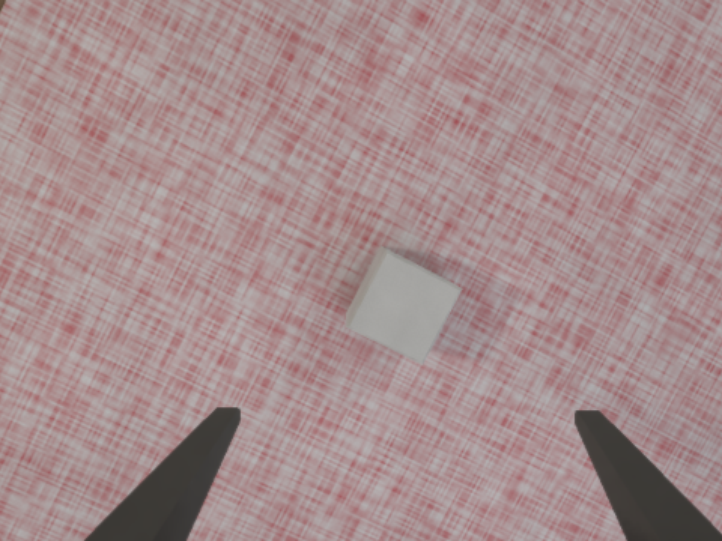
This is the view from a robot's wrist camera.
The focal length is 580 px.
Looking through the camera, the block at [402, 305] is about 28.6 centimetres away.
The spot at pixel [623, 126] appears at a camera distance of 32.3 centimetres.
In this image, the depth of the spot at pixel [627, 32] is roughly 31.9 centimetres.
